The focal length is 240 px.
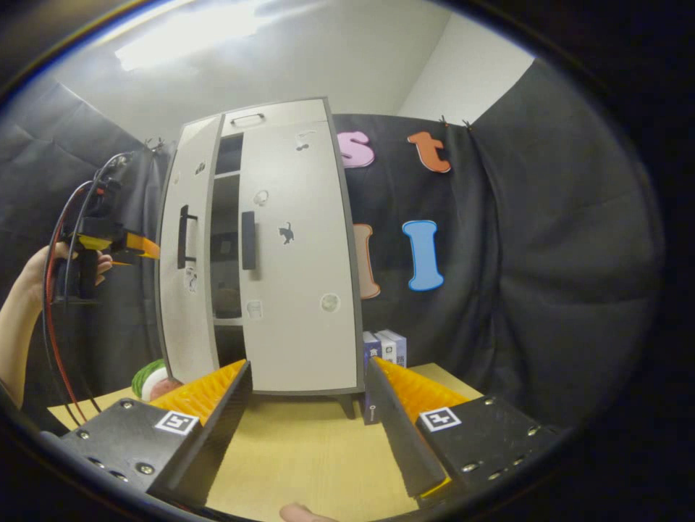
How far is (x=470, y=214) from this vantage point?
915 mm

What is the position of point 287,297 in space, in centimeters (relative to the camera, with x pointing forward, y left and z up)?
(46.2, 12.4, -8.6)

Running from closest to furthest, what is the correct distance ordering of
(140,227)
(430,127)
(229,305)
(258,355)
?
(258,355) < (229,305) < (140,227) < (430,127)

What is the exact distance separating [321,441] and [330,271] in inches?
18.83

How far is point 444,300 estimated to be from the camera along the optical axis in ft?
2.947

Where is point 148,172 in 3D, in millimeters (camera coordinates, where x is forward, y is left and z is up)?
(735, 931, 512)

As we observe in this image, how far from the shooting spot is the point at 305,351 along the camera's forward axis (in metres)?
0.452

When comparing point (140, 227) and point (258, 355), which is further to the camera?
point (140, 227)

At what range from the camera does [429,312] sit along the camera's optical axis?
0.892 metres

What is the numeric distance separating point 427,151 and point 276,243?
885 millimetres

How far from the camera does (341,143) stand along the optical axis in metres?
0.898

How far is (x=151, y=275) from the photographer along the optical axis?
2.241ft

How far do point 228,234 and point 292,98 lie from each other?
62.0cm

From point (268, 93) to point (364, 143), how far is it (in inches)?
53.24

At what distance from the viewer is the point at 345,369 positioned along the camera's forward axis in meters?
0.461

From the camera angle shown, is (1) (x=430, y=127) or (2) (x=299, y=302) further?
(1) (x=430, y=127)

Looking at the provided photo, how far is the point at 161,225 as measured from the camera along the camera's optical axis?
46.8 centimetres
